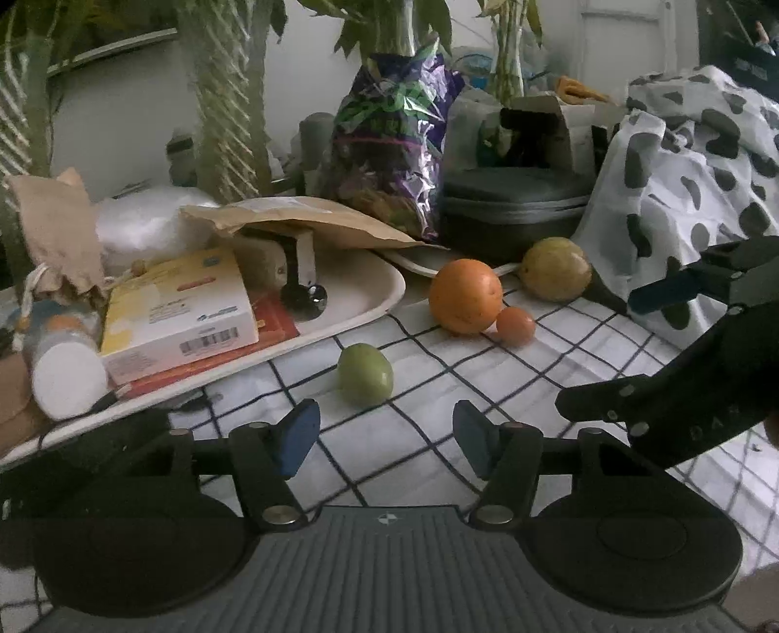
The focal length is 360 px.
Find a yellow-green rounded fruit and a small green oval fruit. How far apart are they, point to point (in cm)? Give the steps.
Yellow-green rounded fruit: pixel (555, 268), depth ≈ 26.6 cm
Small green oval fruit: pixel (365, 374), depth ≈ 19.1 cm
Gap in the image plane ≈ 16.3 cm
Depth gap = 26.6 - 19.1 = 7.5 cm
Straight-line distance = √(gap in the image plane² + depth gap²) = √(16.3² + 7.5²) = 17.9 cm
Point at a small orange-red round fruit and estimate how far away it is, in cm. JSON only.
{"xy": [516, 326], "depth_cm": 23.4}
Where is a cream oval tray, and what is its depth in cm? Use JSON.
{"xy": [370, 297], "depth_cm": 27.8}
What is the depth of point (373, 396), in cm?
19.1
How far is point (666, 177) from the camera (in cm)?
28.7
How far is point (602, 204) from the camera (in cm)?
29.2
